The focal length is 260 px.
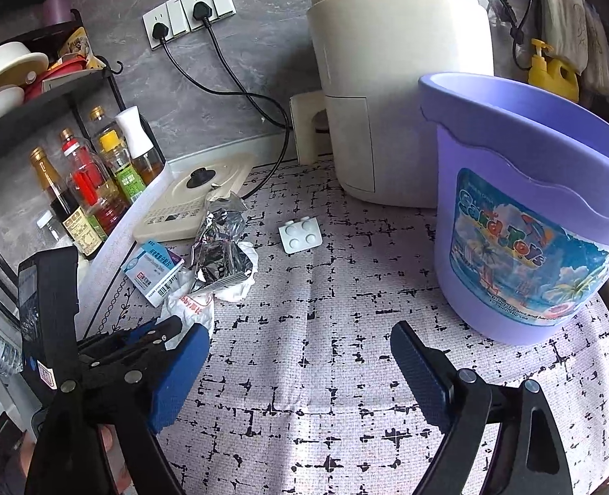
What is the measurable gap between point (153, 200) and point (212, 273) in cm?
32.0

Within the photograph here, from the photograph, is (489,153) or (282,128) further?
(282,128)

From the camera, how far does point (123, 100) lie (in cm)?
38.7

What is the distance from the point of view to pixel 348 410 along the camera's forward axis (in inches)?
5.87

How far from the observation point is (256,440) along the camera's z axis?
0.143 metres

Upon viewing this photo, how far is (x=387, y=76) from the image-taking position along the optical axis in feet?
0.610

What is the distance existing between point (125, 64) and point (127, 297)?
0.469m

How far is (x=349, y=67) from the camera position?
197 millimetres

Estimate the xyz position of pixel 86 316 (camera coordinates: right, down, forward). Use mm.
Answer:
(-312, 97, 260)

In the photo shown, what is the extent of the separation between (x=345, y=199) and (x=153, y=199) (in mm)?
371

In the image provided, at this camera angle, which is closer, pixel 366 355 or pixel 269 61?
pixel 366 355

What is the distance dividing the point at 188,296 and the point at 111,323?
137 mm

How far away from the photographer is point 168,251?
11.41 inches

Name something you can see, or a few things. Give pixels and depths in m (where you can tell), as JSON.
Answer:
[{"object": "wrapper", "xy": [191, 301], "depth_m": 0.236}, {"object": "white blister pack", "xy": [300, 235], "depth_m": 0.270}, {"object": "purple bucket", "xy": [525, 225]}]

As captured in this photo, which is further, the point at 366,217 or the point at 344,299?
the point at 366,217

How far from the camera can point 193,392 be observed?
0.577 ft

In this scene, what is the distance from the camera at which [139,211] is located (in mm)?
408

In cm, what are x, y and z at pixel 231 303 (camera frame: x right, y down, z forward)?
(-7.1, 5.5, 24.3)
